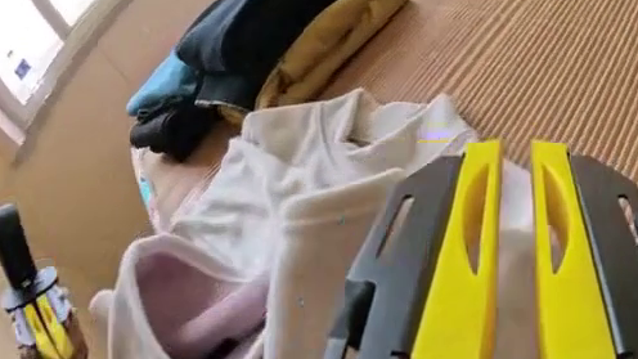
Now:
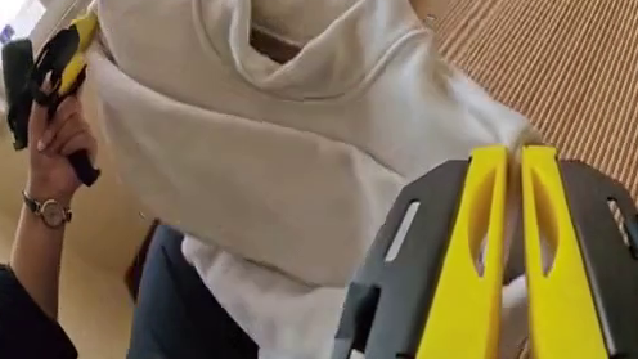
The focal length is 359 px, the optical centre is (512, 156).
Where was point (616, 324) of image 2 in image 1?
on the gripper
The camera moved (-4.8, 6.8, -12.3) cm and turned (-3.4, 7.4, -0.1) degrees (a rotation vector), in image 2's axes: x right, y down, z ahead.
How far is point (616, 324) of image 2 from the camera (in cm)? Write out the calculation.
In image 1: it moves with the camera, so can't triangulate
Estimated depth ≈ 6.5 cm
